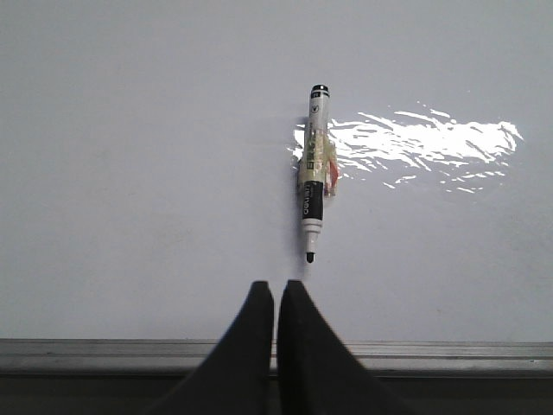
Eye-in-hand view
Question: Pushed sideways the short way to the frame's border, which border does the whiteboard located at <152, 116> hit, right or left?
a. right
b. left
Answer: b

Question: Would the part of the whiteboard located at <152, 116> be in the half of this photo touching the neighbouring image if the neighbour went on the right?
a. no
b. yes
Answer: a

